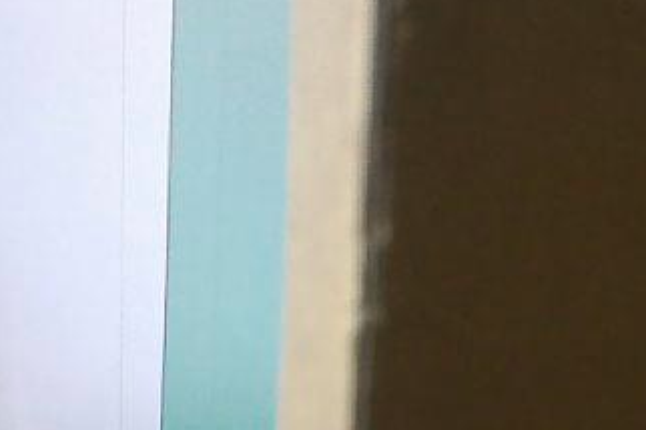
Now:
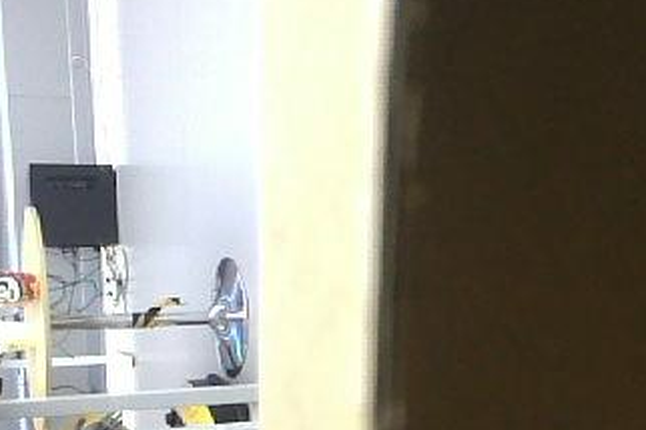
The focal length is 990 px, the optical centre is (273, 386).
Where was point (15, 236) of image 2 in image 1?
out of view
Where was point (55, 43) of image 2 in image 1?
out of view
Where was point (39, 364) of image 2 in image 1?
out of view
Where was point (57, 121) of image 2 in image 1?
out of view
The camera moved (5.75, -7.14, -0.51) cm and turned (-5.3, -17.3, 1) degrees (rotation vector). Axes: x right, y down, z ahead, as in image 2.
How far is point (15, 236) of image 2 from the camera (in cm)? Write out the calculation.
Match in image 1: out of view, so can't triangulate
Estimated depth ≈ 506.7 cm
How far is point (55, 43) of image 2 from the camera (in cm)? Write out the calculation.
Match in image 1: out of view, so can't triangulate
Estimated depth ≈ 511.9 cm
